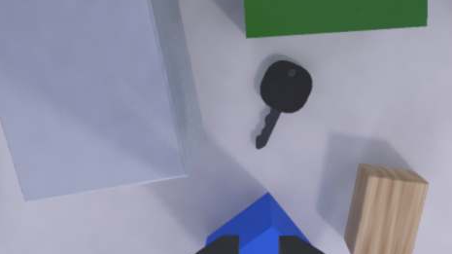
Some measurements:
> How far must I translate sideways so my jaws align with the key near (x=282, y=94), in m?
0.013 meters right.
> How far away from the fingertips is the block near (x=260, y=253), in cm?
5.0 centimeters.
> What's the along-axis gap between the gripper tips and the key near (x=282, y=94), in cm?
8.0 centimeters.
